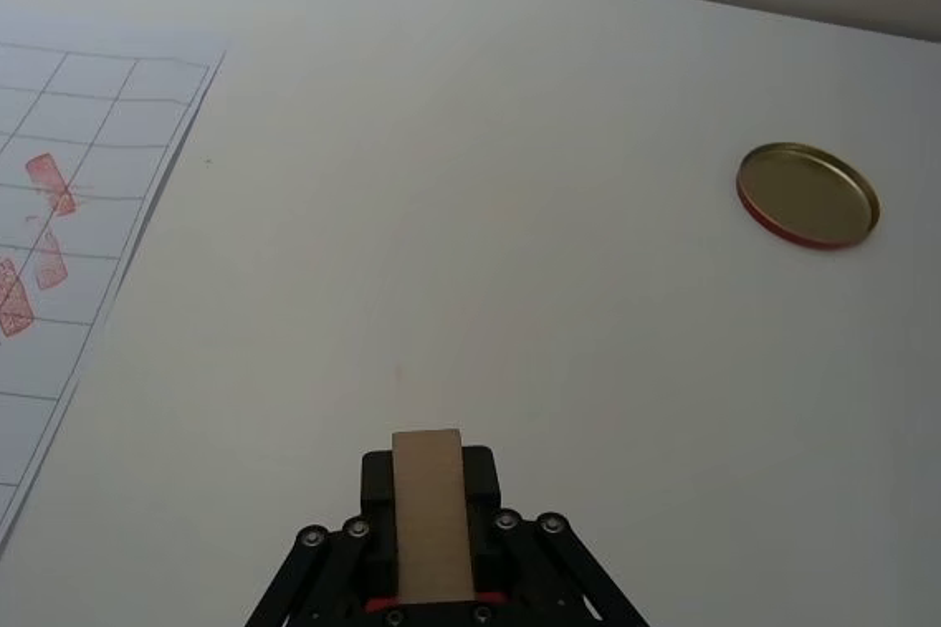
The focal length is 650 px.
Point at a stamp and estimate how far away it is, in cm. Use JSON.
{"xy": [429, 540], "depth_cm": 15.6}
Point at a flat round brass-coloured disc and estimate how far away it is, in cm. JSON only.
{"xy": [811, 197], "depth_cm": 31.0}
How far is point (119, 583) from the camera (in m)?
0.208
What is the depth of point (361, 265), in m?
0.281
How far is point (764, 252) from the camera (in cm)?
29.7
